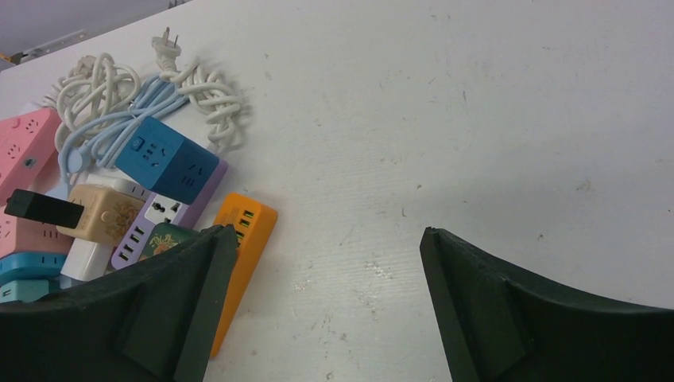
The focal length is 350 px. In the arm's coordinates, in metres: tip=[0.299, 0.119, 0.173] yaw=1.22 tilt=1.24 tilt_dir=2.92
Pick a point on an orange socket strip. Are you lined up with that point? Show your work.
Orange socket strip: pixel (244, 212)
Going straight down, the gripper lands at: (400, 274)
Gap right in the image ~ -0.144 m
Gap up in the image ~ 0.061 m
Image right, in the arm's axes = (cos(yaw), sin(yaw)) = (cos(1.22), sin(1.22)) = (0.344, 0.939)
Image up, in the arm's axes = (-sin(yaw), cos(yaw)) = (-0.939, 0.344)
Move = gap right * image right + gap up * image up = -0.144 * (0.344, 0.939) + 0.061 * (-0.939, 0.344) = (-0.107, -0.114) m
Target = tip + move = (0.299, 0.119) + (-0.107, -0.114) = (0.192, 0.005) m
Length of the move = sqrt((-0.107)**2 + (-0.114)**2) = 0.156 m
Lined up (within 0.02 m)? 0.156 >= 0.02, so no
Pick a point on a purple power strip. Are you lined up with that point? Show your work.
Purple power strip: pixel (127, 252)
Going straight down, the gripper lands at: (400, 274)
Gap right in the image ~ -0.286 m
Gap up in the image ~ 0.030 m
Image right, in the arm's axes = (cos(yaw), sin(yaw)) = (cos(1.22), sin(1.22)) = (0.344, 0.939)
Image up, in the arm's axes = (-sin(yaw), cos(yaw)) = (-0.939, 0.344)
Move = gap right * image right + gap up * image up = -0.286 * (0.344, 0.939) + 0.030 * (-0.939, 0.344) = (-0.127, -0.258) m
Target = tip + move = (0.299, 0.119) + (-0.127, -0.258) = (0.172, -0.139) m
Length of the move = sqrt((-0.127)**2 + (-0.258)**2) = 0.288 m
Lined up (within 0.02 m)? 0.288 >= 0.02, so no
